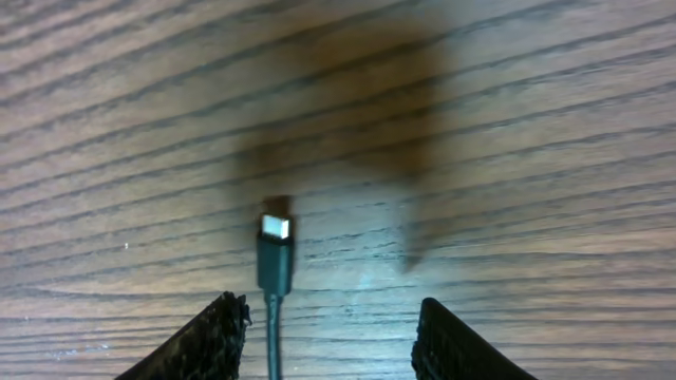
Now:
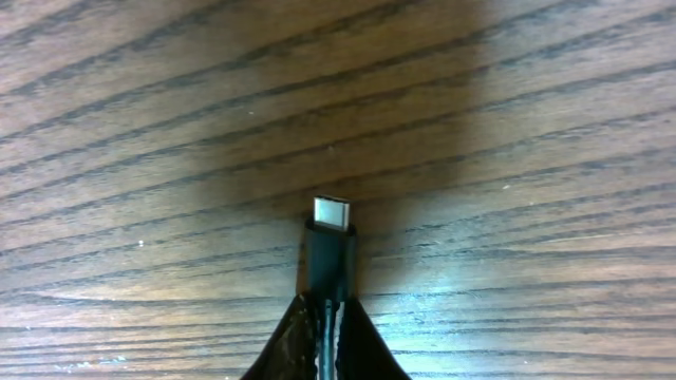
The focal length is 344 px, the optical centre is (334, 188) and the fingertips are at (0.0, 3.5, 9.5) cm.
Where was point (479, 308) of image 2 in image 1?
[393, 303]
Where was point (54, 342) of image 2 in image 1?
[48, 331]
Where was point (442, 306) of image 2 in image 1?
[365, 301]
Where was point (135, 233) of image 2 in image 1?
[122, 238]
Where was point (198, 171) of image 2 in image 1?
[172, 189]
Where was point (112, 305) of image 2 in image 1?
[100, 298]
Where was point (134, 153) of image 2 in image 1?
[125, 175]
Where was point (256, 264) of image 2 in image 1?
[218, 264]
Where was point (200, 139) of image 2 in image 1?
[174, 166]
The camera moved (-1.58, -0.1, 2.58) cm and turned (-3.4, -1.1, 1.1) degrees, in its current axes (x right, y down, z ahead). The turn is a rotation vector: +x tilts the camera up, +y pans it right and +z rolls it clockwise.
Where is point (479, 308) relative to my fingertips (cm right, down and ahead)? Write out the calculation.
Same point in image 1: (393, 303)
Lens distortion: small
With the camera's turn undone = (393, 303) rotated by (3.4, 1.1, -1.1) degrees = (401, 280)
Disparity in x = 401 - 479 = -78 px
Pixels from centre = 401 - 334 = 67 px
Depth = (focal length * move right - pixels from centre * move ahead) / disparity = (344 * (-1.58) - 67 * 2.58) / (-78) = (-543.52 - 172.86) / (-78) = -716.38 / (-78) = 9.2 cm
Right of the camera = (x - centre x) * depth / focal length = (479 - 334) * 9.2 / 344 = 3.9 cm
Down from the camera = (y - centre y) * depth / focal length = (308 - 188) * 9.2 / 344 = 3.2 cm
From the fingertips = (right, down, depth) - fingertips = (3.9, 3.2, 9.2) - (0.0, 3.5, 9.5) = (3.9, -0.3, -0.3) cm
Between the fingers? maybe
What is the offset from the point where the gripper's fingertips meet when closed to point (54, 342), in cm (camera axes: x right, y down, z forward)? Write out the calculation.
Same point in image 1: (48, 331)
Lens distortion: small
With the camera's turn undone = (48, 331) rotated by (3.4, 1.1, -1.1) degrees = (68, 311)
Disparity in y = 311 - 342 = -31 px
Pixels from centre = 311 - 188 = 123 px
Depth = (focal length * move down - pixels from centre * move ahead) / disparity = (344 * (-0.1) - 123 * 2.58) / (-31) = (-34.4 - 317.34) / (-31) = -351.74 / (-31) = 11.3 cm
Right of the camera = (x - centre x) * depth / focal length = (54 - 334) * 11.3 / 344 = -9.2 cm
Down from the camera = (y - centre y) * depth / focal length = (342 - 188) * 11.3 / 344 = 5.1 cm
From the fingertips = (right, down, depth) - fingertips = (-9.2, 5.1, 11.3) - (0.0, 3.5, 9.5) = (-9.2, 1.6, 1.8) cm
Between the fingers? no
